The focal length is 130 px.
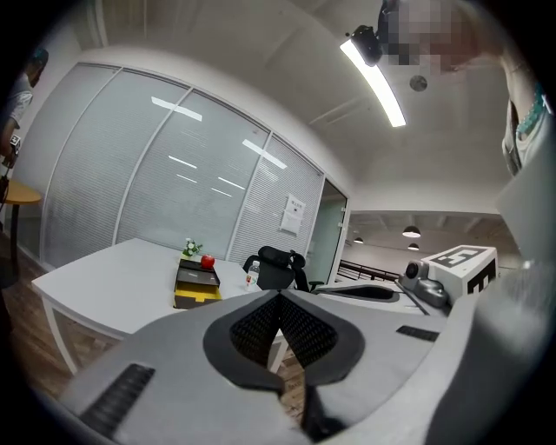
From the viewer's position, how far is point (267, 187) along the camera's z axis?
1.550 metres

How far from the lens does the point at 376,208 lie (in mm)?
2227

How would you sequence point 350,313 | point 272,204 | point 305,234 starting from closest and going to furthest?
1. point 350,313
2. point 272,204
3. point 305,234

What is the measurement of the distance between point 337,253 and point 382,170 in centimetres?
207.4

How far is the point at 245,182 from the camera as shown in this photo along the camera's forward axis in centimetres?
139.4

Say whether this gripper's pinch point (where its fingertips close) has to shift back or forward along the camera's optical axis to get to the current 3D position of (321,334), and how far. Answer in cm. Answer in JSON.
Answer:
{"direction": "back", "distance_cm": 5.0}

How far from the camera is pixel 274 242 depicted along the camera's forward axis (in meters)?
1.643

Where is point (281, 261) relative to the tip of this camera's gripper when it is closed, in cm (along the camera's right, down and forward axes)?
(0.5, 28.7, 104.8)

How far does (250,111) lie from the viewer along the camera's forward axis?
1.353m

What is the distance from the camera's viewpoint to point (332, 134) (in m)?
2.283

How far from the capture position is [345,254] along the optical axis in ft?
16.813

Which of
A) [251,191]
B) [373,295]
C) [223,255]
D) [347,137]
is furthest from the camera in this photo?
[347,137]

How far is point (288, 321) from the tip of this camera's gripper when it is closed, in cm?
3.1

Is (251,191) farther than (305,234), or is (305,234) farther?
(305,234)

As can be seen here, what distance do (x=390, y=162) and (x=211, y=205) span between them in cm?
346.8

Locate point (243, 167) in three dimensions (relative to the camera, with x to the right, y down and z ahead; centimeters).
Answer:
(-40.1, -63.0, 137.1)

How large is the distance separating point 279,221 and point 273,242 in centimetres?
27.6

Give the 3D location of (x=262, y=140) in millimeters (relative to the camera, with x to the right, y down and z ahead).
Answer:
(-212, -1052, 1484)

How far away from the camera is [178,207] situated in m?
1.032

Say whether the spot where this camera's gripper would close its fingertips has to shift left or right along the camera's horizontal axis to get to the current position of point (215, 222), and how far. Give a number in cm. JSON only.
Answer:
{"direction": "left", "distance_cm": 64.6}

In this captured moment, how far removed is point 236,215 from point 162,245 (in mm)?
789

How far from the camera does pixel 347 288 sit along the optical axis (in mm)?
123

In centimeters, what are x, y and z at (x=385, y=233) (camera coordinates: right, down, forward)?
(392.3, 36.2, 409.7)

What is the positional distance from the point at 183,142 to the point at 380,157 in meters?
3.656

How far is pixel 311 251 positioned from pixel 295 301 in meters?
2.833

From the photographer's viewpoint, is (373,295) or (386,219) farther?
(386,219)

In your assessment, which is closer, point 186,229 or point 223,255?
point 186,229
